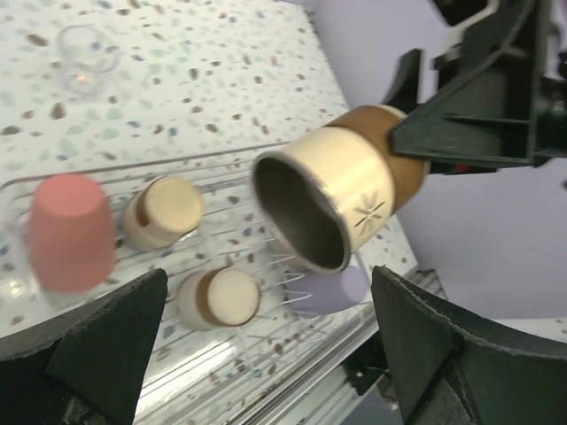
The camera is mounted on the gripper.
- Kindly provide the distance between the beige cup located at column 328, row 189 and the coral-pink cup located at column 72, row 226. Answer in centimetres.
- 24.0 cm
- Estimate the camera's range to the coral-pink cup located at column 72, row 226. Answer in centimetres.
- 29.0 cm
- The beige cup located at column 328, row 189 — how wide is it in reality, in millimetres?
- 92 mm
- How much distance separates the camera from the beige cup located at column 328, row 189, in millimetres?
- 161 mm
